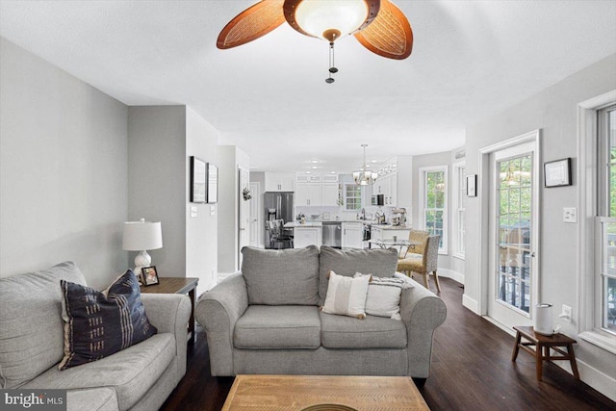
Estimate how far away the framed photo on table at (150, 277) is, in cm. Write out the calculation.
Endpoints: (150, 266), (150, 285)
Actual size ≈ 18.4 cm
Apparent size = 285 - 266 = 19 px
Focal length ≈ 340 px
Distance = focal length * actual size / apparent size = 340 * 18.4 / 19 = 329.3 cm
